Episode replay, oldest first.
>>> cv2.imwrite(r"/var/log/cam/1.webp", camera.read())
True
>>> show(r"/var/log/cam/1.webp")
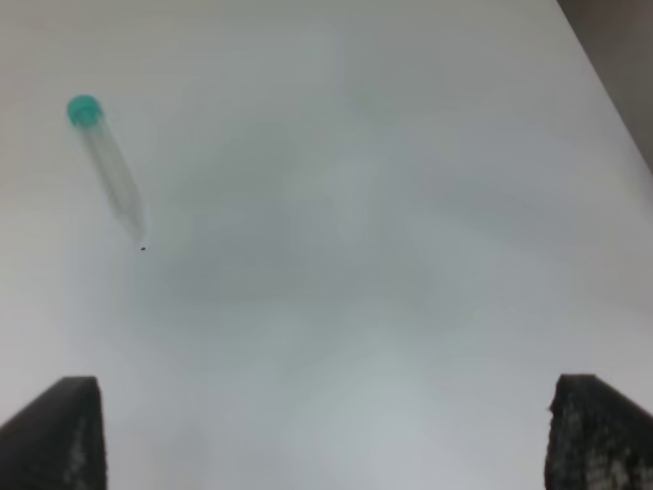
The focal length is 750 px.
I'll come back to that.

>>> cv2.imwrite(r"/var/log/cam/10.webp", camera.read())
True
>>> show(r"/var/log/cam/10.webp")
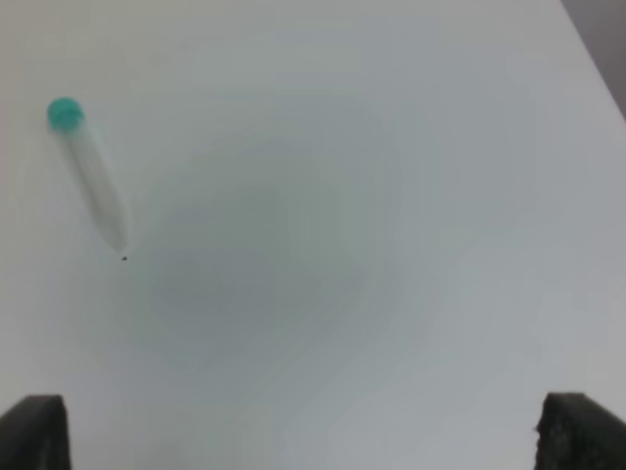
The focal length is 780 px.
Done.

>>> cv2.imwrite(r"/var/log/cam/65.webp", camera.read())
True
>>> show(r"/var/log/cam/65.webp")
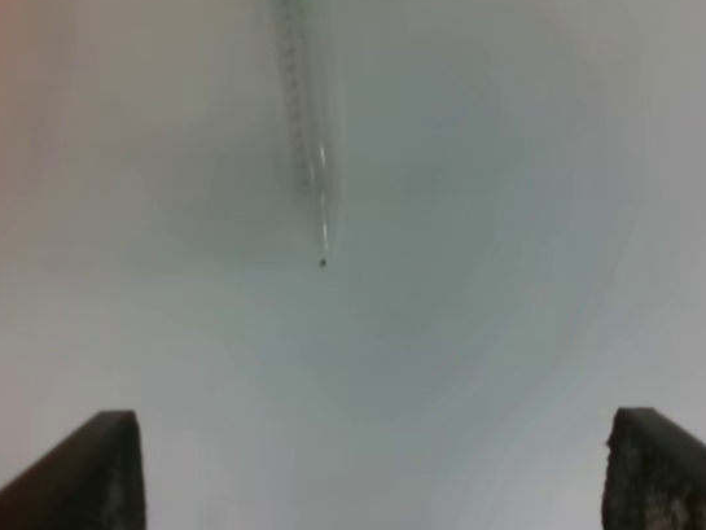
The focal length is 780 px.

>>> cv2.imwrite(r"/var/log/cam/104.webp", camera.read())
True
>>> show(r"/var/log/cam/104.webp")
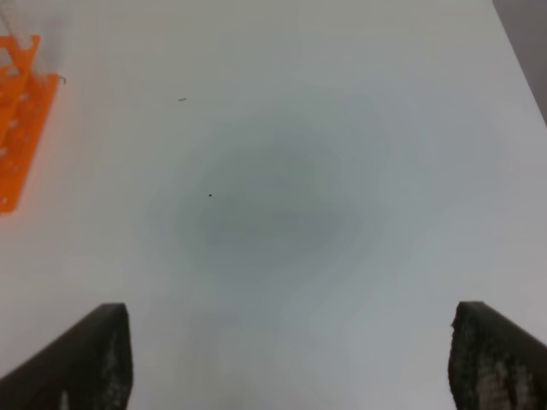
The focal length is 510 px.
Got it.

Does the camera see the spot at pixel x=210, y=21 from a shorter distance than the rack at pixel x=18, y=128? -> no
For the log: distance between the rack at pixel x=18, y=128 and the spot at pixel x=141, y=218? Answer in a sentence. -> The spot at pixel x=141, y=218 lies at a distance from the rack at pixel x=18, y=128 of about 143 mm.
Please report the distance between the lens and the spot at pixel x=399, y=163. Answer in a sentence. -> The distance from the camera to the spot at pixel x=399, y=163 comes out to 465 mm.
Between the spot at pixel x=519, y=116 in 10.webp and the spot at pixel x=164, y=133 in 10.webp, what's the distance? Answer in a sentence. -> The spot at pixel x=519, y=116 in 10.webp and the spot at pixel x=164, y=133 in 10.webp sit about 225 mm from each other.
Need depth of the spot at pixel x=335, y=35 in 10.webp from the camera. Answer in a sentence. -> From where the picture was taken, the spot at pixel x=335, y=35 in 10.webp is about 554 mm away.
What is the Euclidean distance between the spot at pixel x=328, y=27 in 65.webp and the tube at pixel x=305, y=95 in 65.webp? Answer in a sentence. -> The estimated distance from the tube at pixel x=305, y=95 in 65.webp to the spot at pixel x=328, y=27 in 65.webp is 29 mm.
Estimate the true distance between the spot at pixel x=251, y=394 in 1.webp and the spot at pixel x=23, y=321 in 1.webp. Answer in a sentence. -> The straight-line distance between the spot at pixel x=251, y=394 in 1.webp and the spot at pixel x=23, y=321 in 1.webp is 138 mm.
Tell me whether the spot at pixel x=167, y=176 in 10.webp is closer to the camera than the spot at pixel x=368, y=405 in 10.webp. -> no
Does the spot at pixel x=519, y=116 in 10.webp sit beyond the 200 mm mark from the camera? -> yes
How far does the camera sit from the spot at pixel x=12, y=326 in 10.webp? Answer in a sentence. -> The camera is separated from the spot at pixel x=12, y=326 in 10.webp by 417 mm.
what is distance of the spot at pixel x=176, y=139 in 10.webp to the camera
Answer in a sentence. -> The distance between the lens and the spot at pixel x=176, y=139 in 10.webp is 497 mm.
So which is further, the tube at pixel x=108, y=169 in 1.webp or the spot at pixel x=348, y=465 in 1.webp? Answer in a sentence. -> Of the pair the tube at pixel x=108, y=169 in 1.webp and the spot at pixel x=348, y=465 in 1.webp, the one farther out is the tube at pixel x=108, y=169 in 1.webp.
